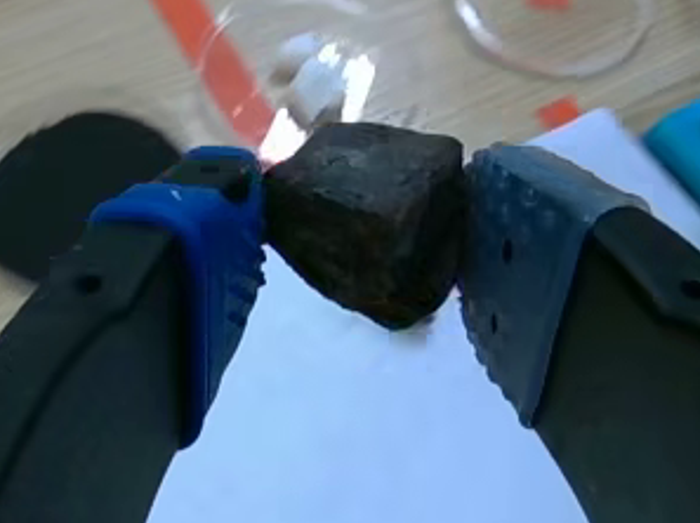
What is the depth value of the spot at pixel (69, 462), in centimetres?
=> 8.9 cm
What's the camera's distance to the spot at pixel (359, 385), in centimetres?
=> 32.1 cm
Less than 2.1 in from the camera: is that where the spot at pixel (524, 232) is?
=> no
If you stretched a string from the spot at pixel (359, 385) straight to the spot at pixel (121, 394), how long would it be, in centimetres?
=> 22.4 cm
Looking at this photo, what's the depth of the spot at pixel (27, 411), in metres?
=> 0.082 m
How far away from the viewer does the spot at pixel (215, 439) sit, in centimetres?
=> 30.8 cm
